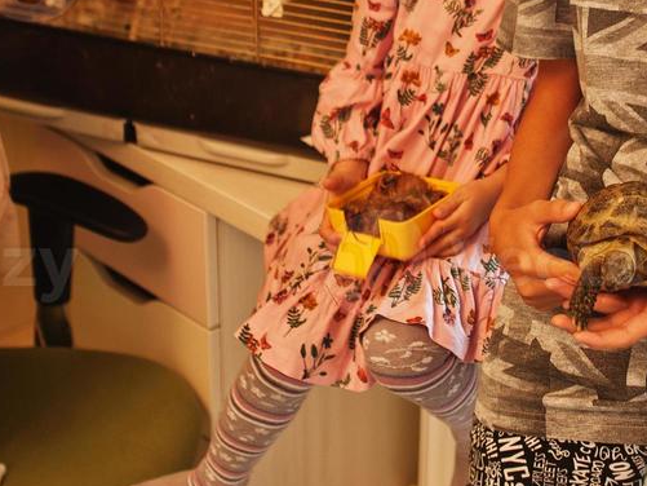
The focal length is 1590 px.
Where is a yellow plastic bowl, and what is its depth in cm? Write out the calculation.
Location: (389, 232)
Opposite edges: (333, 256), (455, 188)
Size in pixels = sqrt((455 - 333)**2 + (256 - 188)**2) = 140 px
True size ~ 13.4 cm
Depth = focal length * true size / size in pixels = 1590 * 13.4 / 140 = 152.2 cm
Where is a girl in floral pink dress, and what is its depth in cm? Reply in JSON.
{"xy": [408, 124], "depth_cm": 167.7}
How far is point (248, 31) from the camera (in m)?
1.936
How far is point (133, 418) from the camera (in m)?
1.816
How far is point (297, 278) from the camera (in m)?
1.631
